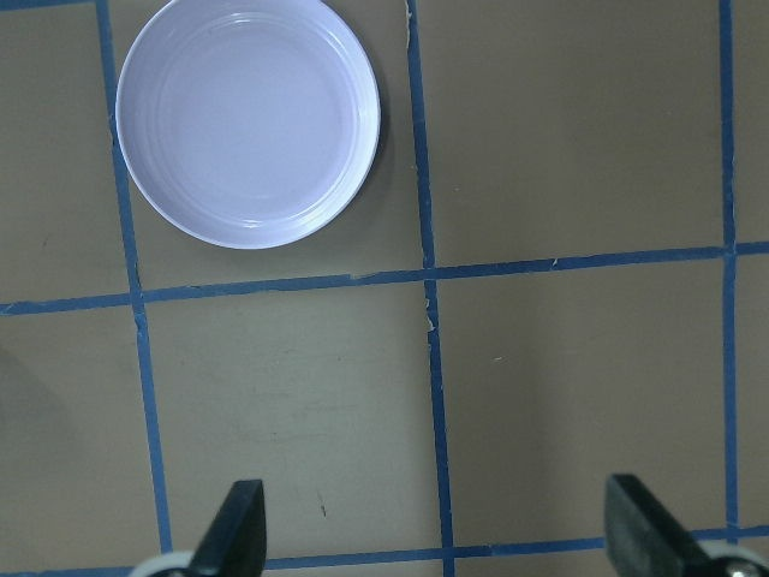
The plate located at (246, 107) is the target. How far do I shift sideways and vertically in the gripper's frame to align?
12.7cm to the left, then 17.0cm up

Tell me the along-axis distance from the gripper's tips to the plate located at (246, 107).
30.2cm

